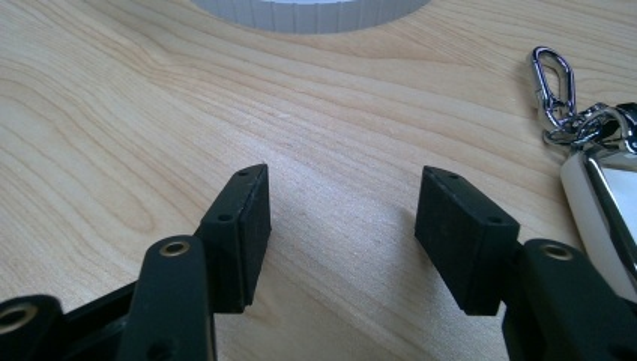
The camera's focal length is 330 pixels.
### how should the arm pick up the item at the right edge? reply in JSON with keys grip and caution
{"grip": "close gently on the sides of the pale body", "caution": "keep the jaws clear of the attached clip and ring so they don't snag"}

### How far back is point <439, 35> relative to point <295, 197>, as seen by the camera?
The depth gap between point <295, 197> and the farther point <439, 35> is 43mm.

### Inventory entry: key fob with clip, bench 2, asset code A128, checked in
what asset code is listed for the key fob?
Asset code A128

### Distance of point <613, 104> from the lens?
The z-distance from the camera to point <613, 104> is 136mm.

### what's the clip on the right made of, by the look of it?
It looks like shiny, silver-coloured metal.

### Work out how far point <120, 77> is from the camera's viewpoint.
Point <120, 77> sits 143mm from the camera.

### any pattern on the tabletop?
Yes, it has a light wood grain with curving lines.

